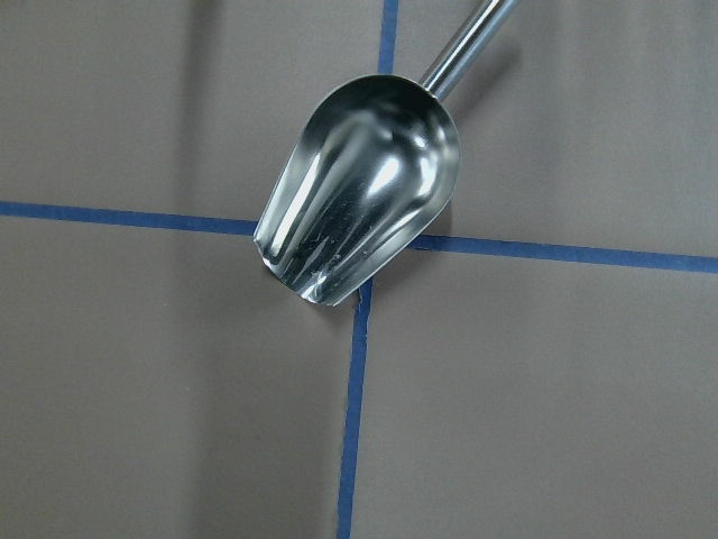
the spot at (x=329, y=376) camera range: 14 inches
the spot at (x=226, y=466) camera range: 14 inches
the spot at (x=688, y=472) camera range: 13 inches
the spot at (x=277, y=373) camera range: 14 inches
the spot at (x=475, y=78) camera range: 14 inches
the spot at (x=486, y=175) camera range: 13 inches
